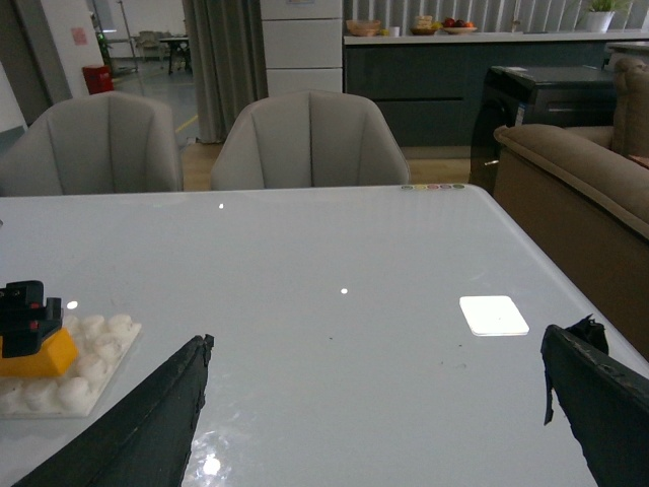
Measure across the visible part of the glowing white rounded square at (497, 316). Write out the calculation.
Physical size: about 7.2 cm
Endpoints: (464, 316), (521, 316)
Size in pixels = 521 - 464 = 57 px
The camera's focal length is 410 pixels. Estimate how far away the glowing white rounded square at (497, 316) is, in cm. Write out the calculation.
Depth = focal length * physical size / size in pixels = 410 * 7.2 / 57 = 51.8 cm
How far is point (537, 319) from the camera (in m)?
0.512
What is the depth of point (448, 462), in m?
0.348
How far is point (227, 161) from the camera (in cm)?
93.9
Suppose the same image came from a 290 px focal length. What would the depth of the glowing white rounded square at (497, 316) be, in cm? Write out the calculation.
Depth = focal length * physical size / size in pixels = 290 * 7.2 / 57 = 36.6 cm
